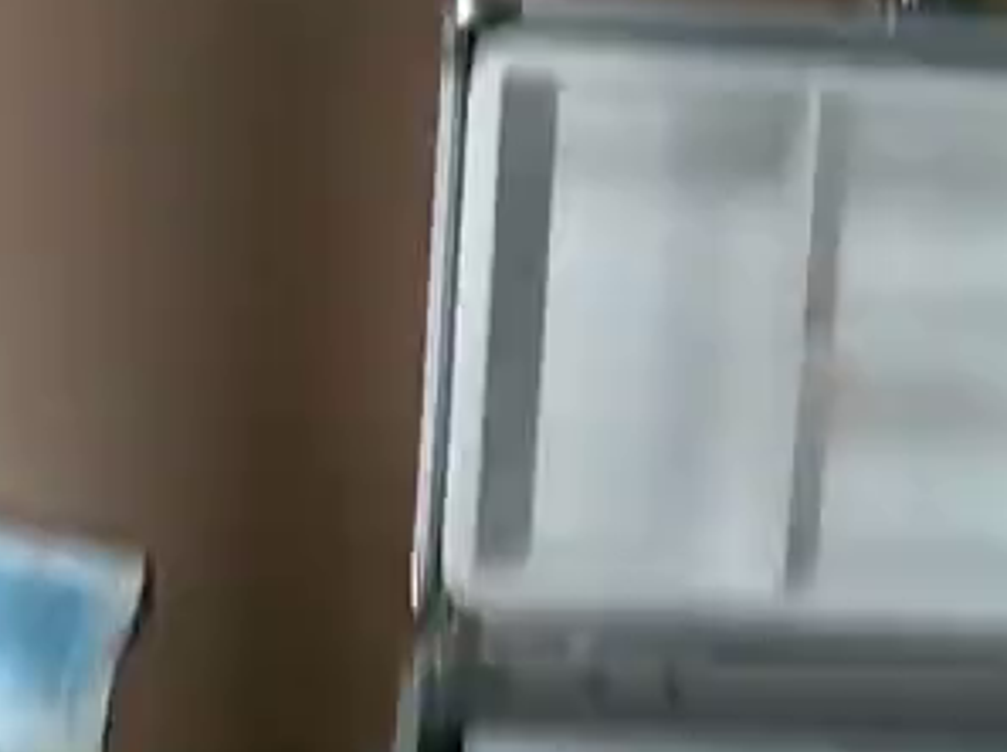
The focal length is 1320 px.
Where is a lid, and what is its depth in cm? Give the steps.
Position in the image: (873, 326)
Edge pixels: (901, 636), (942, 17)
Span in pixels = sqrt((942 - 901)^2 + (636 - 17)^2) = 620 px
True span: about 16.1 cm
Depth = focal length * true span / span in pixels = 1320 * 16.1 / 620 = 34.3 cm
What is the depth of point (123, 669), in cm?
46.0
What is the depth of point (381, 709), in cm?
46.3
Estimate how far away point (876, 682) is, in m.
0.345
